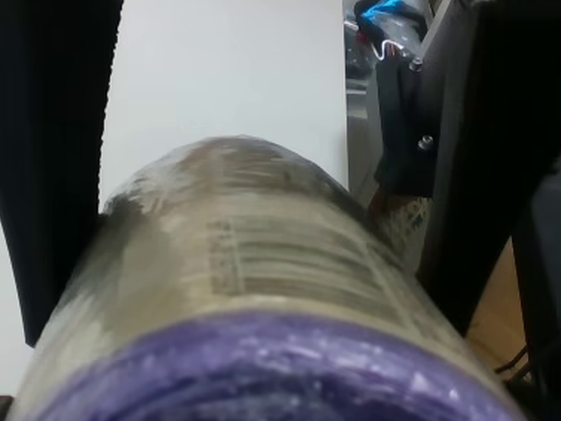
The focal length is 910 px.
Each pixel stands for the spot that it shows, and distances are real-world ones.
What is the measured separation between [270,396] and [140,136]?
0.470 m

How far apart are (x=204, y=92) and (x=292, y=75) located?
2.45 inches

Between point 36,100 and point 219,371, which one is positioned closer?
point 219,371

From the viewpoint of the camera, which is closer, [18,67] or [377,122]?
[18,67]

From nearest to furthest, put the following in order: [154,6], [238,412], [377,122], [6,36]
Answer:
1. [238,412]
2. [6,36]
3. [377,122]
4. [154,6]

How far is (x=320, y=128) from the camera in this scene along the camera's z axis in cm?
56.9

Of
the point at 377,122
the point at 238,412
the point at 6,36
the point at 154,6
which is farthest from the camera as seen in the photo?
the point at 154,6

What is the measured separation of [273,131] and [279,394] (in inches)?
19.20

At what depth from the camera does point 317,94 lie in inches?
23.06

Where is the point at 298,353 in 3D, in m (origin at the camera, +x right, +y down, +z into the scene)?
(0.001, 0.012, 0.076)

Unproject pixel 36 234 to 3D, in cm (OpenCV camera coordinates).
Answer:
(-3.9, 0.4, 14.4)

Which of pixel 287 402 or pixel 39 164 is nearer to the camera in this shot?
pixel 287 402

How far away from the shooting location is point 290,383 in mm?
74

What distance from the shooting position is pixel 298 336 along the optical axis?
77mm

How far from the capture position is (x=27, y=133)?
135 mm

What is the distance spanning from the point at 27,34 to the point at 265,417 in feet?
0.255

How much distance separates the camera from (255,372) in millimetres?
74

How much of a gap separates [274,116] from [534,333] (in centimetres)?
20.0

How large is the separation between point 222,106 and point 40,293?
419 mm

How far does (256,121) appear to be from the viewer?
0.560 m

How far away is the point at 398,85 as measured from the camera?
1.691 ft

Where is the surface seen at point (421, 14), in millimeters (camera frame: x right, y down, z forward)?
(137, -191, 905)

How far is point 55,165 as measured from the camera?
0.140 metres
